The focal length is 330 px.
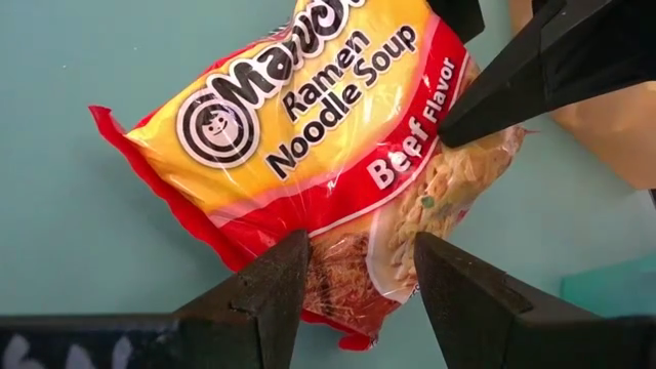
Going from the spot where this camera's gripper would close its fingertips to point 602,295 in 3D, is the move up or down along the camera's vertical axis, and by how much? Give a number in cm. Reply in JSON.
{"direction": "down", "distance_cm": 4.5}

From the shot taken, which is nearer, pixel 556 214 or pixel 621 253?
pixel 556 214

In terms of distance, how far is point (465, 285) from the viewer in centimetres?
7.4

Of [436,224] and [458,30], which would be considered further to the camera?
[458,30]

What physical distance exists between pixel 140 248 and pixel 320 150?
62 mm

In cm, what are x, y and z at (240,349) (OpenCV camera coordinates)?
(-1.4, 2.5, 5.1)

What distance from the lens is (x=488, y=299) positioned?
65 millimetres

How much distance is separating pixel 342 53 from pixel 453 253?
0.214ft

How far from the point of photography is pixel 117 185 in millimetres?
101

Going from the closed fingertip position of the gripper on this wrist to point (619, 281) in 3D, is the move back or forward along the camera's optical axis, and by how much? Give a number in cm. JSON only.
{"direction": "forward", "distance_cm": 8.9}

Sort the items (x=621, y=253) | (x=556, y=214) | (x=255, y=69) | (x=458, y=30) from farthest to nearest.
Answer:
(x=621, y=253)
(x=556, y=214)
(x=458, y=30)
(x=255, y=69)

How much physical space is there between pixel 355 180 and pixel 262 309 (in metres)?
0.047

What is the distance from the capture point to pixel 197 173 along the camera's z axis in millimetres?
89

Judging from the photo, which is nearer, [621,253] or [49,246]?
[49,246]

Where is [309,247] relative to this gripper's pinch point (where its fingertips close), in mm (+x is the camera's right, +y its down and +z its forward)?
(-17, -1, -10)

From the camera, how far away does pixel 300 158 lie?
95 mm

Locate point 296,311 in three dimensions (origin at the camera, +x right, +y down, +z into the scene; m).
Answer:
(-0.009, 0.033, 0.090)

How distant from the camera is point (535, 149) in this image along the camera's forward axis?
228 mm

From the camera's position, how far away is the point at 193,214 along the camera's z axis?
0.091m

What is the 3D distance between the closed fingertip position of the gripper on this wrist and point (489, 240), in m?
0.101

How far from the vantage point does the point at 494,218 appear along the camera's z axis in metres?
0.184

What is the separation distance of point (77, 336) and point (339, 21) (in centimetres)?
9.7

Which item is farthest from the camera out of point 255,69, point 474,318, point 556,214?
point 556,214

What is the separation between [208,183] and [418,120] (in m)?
0.064

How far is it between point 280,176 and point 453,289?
0.053 meters

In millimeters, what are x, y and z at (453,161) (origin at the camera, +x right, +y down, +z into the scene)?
(39, -9, 106)

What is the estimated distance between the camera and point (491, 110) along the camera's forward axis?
3.67 inches
